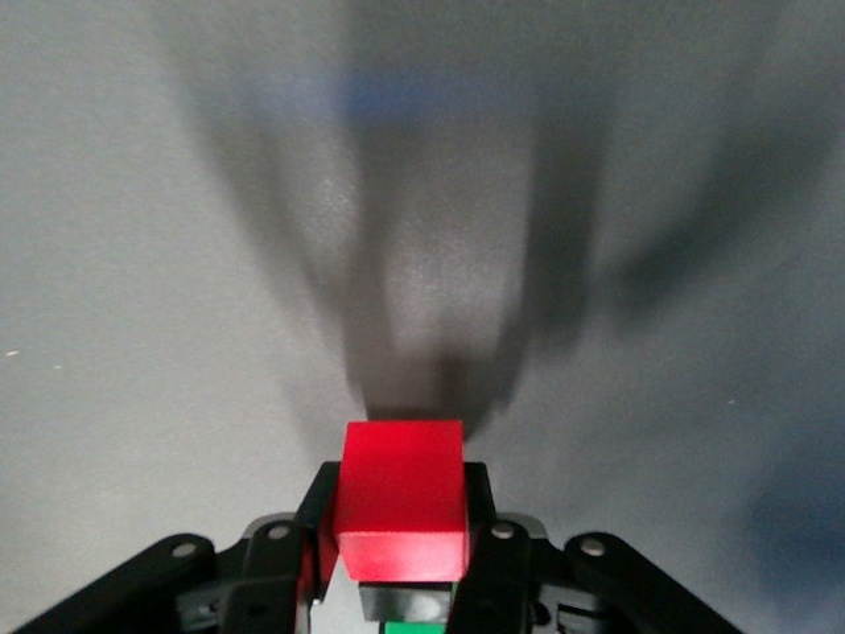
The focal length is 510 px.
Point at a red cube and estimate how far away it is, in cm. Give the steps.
Location: (400, 492)
Opposite edges: (401, 420), (401, 583)
Span in the image = 583 - 420 = 163 px
Real span ≈ 4.6 cm
Depth = focal length × real span / span in the image = 510 × 4.6 / 163 = 14.4 cm
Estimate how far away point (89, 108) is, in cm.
11.1
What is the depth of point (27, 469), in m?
0.201
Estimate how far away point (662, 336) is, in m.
0.148
